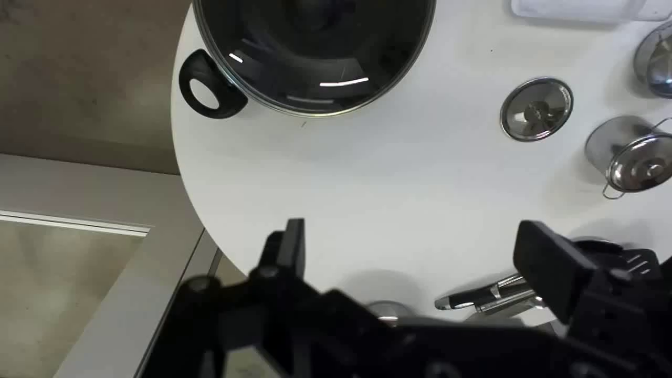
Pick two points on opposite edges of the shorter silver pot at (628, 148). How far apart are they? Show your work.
Actual size ≈ 11.1 cm
Edge pixels: (628, 116), (628, 192)
Apparent size = 192 − 116 = 76 px
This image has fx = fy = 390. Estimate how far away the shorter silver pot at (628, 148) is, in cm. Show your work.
Depth = focal length × actual size ÷ apparent size = 390 × 11.1 ÷ 76 = 57.0 cm
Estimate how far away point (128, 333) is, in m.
0.961
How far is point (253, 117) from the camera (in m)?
0.586
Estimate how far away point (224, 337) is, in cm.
10.6
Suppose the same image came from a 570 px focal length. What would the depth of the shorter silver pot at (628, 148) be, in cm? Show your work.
Depth = focal length × actual size ÷ apparent size = 570 × 11.1 ÷ 76 = 83.2 cm
